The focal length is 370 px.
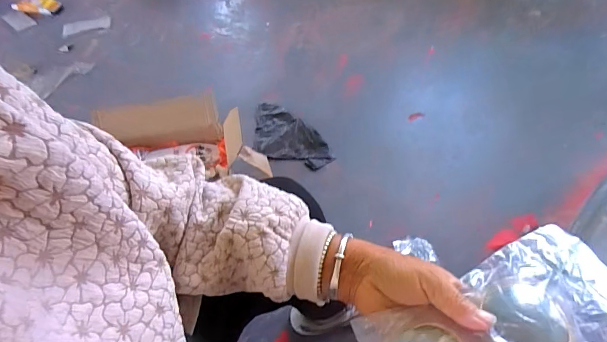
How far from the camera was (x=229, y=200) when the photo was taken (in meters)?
0.36

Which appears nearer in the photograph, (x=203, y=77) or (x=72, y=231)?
(x=72, y=231)

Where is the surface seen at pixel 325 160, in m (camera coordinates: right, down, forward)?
(0.059, -0.030, 1.020)

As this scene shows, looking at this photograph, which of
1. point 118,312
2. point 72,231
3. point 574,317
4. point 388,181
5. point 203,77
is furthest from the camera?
point 203,77

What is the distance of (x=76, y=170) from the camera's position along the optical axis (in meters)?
0.20

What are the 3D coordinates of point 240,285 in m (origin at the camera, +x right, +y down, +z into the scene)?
(-0.062, 0.113, 0.367)

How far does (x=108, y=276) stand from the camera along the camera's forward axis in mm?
241

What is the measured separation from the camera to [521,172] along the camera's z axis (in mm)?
962

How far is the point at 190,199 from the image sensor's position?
33.0 centimetres

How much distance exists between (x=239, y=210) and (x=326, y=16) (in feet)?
4.24

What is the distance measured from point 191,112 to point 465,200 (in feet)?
2.34

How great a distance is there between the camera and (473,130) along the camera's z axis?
43.38 inches

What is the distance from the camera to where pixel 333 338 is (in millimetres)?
739

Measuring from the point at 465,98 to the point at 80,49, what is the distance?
1.41 metres

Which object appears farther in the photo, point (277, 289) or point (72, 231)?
point (277, 289)

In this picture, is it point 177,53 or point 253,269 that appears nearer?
point 253,269

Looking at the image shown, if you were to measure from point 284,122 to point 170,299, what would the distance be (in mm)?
855

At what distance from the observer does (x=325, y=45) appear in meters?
1.34

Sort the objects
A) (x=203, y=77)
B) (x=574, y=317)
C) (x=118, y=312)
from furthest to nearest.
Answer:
(x=203, y=77), (x=574, y=317), (x=118, y=312)

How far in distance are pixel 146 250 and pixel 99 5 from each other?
5.070 ft

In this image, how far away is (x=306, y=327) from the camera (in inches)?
27.95

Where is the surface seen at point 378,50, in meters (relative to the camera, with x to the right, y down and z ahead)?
(0.266, -0.428, 1.316)

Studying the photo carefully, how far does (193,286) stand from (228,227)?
0.204 ft
